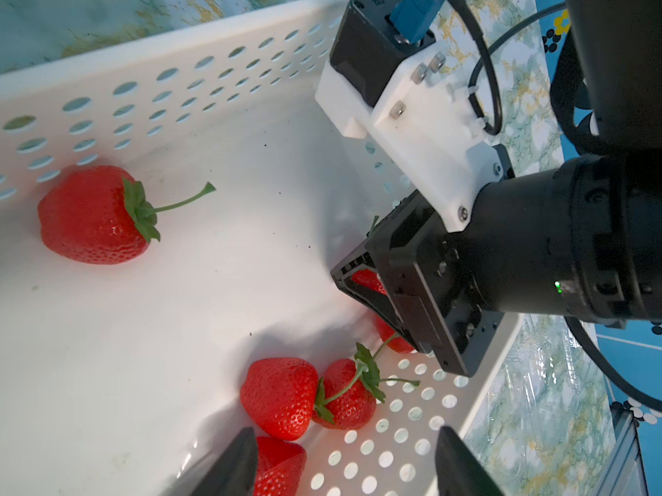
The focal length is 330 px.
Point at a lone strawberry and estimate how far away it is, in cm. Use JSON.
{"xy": [90, 217], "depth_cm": 13.6}
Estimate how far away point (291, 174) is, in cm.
22.1
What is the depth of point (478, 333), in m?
0.16
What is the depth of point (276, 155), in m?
0.22
